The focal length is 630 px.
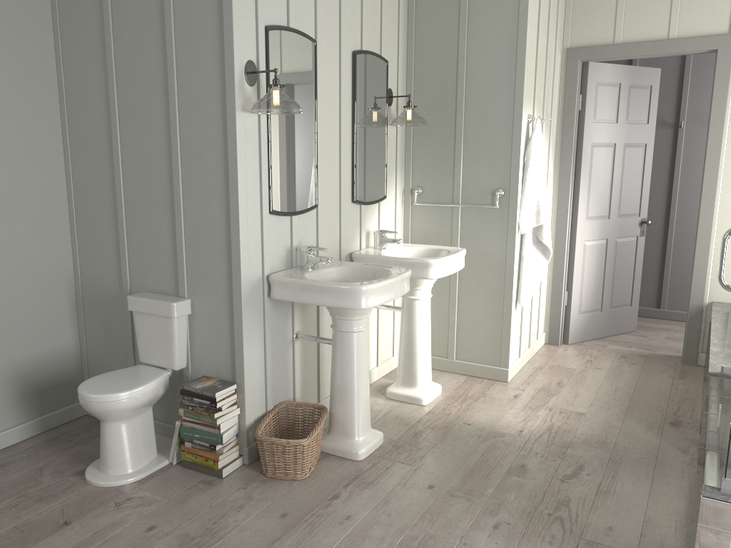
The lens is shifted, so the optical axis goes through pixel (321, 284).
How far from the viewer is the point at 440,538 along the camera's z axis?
243cm

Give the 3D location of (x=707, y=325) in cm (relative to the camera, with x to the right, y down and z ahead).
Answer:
(266, 28, 435)

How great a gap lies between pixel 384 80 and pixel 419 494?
2395 mm

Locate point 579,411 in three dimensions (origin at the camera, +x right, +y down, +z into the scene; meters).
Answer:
(1.49, 0.73, 3.63)

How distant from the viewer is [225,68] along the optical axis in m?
2.69

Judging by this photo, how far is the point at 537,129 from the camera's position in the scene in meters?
3.88

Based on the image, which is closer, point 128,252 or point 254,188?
point 254,188

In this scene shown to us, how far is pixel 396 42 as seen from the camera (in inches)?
155

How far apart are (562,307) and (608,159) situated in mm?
1166

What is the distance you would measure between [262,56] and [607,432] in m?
2.59

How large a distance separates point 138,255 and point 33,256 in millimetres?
562

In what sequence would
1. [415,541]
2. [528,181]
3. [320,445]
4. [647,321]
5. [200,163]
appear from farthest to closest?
[647,321]
[528,181]
[320,445]
[200,163]
[415,541]

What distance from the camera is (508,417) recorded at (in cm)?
356

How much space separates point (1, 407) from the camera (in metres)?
3.19

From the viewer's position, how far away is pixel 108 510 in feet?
8.66

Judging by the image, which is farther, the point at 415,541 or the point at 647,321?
the point at 647,321

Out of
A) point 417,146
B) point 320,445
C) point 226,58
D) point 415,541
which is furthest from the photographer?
point 417,146

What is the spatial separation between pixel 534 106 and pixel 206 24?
224cm

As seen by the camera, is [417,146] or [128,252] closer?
[128,252]

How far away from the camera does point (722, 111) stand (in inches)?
161

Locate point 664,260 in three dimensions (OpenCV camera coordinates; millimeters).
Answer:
(3035, -204, 5572)

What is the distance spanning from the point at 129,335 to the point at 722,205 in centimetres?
385

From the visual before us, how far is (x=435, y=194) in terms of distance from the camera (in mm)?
4153
